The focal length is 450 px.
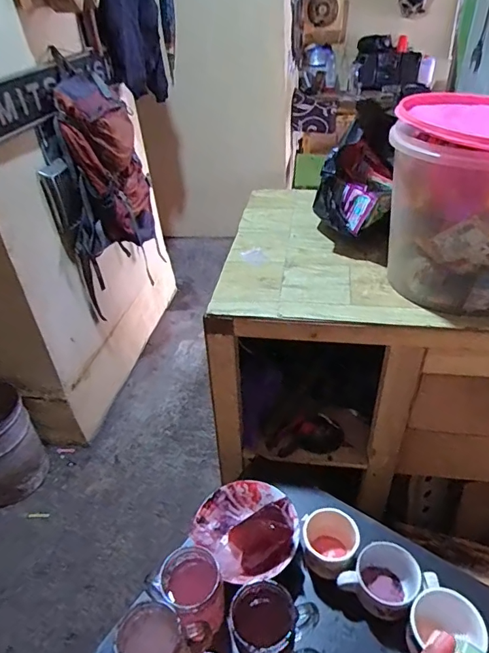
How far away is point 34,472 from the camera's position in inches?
69.17

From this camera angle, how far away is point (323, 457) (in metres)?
0.86

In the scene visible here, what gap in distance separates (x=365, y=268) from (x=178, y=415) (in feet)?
4.65

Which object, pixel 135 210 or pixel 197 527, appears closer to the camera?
pixel 197 527

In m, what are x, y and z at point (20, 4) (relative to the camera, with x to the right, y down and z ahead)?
(-0.726, -1.044, 1.468)

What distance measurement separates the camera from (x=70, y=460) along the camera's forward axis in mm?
1815

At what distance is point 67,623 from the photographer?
1.44m

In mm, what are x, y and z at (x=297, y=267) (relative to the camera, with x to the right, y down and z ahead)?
(94, -104, 802)

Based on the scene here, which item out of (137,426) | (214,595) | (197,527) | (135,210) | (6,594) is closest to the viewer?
(214,595)

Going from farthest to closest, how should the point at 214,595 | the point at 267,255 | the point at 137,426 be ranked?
the point at 137,426, the point at 267,255, the point at 214,595

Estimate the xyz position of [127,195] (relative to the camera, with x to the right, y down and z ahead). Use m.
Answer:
(-0.446, -0.501, 1.728)

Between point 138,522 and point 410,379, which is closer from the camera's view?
point 410,379

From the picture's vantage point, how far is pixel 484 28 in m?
1.26

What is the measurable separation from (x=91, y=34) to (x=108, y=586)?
6.570 ft

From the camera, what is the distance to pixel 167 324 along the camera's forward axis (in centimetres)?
248.9

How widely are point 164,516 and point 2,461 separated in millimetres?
622

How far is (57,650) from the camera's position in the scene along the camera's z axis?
1393 millimetres

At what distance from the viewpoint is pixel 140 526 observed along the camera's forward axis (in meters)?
1.61

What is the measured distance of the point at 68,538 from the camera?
1585 mm

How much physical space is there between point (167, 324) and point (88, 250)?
34.17 inches

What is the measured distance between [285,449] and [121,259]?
4.184 feet

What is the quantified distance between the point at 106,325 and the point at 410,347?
62.39 inches

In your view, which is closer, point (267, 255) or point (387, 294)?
point (387, 294)
